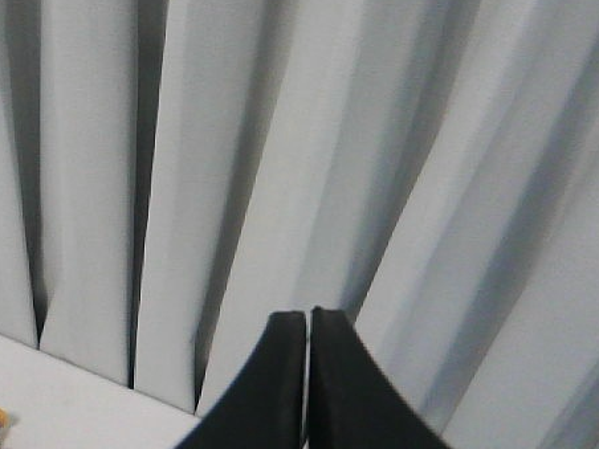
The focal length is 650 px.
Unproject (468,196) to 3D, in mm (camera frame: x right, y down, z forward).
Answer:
(130, -21, 499)

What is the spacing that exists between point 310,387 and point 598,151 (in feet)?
1.454

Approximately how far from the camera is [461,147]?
46.4 centimetres

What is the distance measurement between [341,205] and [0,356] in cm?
46.7

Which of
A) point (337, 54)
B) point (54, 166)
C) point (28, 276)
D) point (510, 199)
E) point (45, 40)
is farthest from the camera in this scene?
point (28, 276)

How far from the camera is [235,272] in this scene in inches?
24.10

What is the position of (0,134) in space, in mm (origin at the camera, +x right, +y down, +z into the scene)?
(-277, -84, 609)

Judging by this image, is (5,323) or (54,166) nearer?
(54,166)

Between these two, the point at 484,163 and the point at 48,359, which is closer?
the point at 484,163

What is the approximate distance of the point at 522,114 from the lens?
467 millimetres

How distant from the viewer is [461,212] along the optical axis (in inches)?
19.95

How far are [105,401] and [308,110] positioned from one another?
0.438 metres

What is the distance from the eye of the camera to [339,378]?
88mm

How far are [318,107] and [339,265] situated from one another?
0.157 m

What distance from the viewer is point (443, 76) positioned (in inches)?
19.61

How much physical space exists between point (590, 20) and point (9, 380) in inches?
26.46

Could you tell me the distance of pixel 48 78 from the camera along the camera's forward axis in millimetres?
576

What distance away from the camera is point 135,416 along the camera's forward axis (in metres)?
0.734

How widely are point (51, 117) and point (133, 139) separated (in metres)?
0.077

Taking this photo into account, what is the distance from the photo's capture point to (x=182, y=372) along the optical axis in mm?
714

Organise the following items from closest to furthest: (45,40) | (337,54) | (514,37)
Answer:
(514,37) → (337,54) → (45,40)

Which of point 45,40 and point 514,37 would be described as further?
point 45,40

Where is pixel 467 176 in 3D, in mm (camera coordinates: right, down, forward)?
(123, -35, 479)
